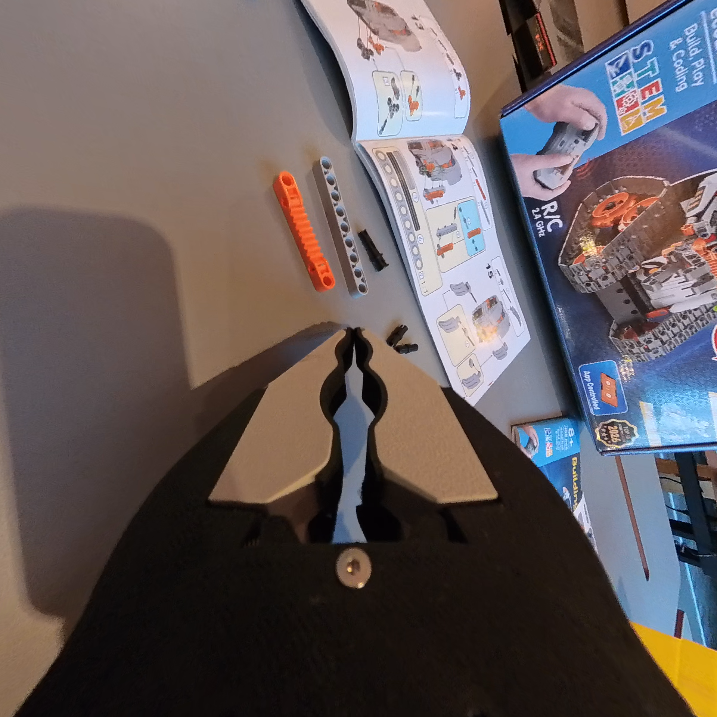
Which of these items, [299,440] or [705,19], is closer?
[299,440]

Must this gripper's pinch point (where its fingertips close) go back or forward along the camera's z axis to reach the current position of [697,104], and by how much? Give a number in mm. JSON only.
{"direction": "forward", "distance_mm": 41}

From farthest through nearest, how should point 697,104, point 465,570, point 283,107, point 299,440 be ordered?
point 697,104 → point 283,107 → point 299,440 → point 465,570

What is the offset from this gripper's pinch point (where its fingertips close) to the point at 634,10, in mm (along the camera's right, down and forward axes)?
(3558, -4467, 3721)

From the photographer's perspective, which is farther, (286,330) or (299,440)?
(286,330)

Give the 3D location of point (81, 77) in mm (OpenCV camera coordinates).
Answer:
(-95, -97, 103)

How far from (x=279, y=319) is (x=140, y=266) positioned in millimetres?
54

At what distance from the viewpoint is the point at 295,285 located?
14.4 cm

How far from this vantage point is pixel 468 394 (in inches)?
8.45

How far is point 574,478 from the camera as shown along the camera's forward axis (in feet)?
0.987

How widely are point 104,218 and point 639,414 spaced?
1.265 ft

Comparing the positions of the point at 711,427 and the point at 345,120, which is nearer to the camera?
the point at 345,120

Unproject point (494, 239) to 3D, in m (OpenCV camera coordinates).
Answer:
(0.115, -0.100, 0.255)

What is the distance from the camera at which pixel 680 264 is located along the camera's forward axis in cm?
22.2

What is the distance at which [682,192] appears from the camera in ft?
0.688

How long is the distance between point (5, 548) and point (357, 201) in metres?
0.193

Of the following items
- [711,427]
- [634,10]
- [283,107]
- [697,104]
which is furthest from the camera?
[634,10]

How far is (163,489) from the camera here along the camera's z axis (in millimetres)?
67

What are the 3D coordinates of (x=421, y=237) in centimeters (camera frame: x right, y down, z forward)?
(4.0, -7.7, 19.1)

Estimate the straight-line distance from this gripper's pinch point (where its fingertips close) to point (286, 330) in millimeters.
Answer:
34

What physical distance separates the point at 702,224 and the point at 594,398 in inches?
5.85

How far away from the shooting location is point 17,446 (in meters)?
0.086

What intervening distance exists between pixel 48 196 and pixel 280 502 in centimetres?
12.0

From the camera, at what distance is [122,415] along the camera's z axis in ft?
0.332

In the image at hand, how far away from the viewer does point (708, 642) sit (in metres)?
3.478

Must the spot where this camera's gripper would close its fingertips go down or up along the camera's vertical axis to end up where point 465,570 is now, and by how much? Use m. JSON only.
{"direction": "down", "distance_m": 0.048}

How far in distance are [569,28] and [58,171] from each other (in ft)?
15.385
